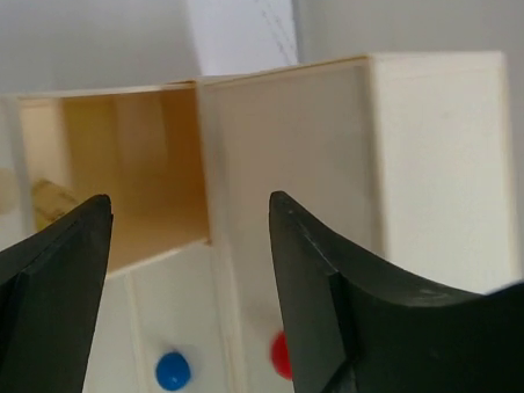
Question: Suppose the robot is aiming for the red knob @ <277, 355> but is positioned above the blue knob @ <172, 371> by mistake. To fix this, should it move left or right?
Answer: Right.

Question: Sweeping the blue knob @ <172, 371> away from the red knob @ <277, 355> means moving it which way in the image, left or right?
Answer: Left.

